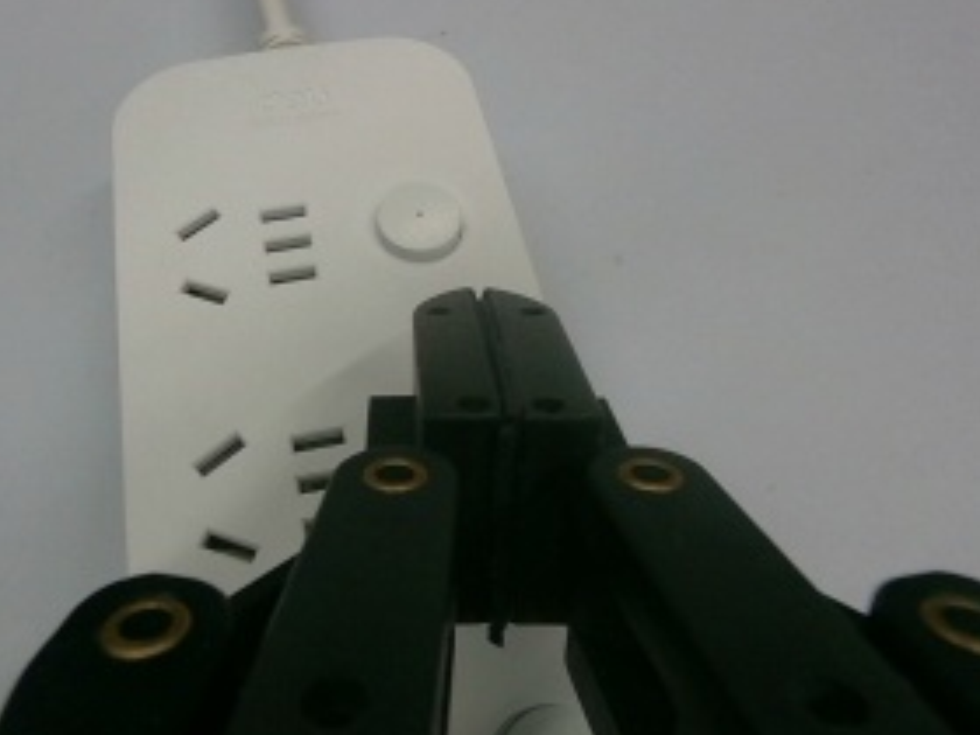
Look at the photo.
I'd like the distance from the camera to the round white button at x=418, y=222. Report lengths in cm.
The round white button at x=418, y=222 sits about 12.6 cm away.

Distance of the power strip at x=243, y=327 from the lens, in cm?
Approximately 11.9 cm.

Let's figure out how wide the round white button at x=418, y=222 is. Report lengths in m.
Close to 0.015 m.

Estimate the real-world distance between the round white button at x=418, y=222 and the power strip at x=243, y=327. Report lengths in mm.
Just about 34 mm.

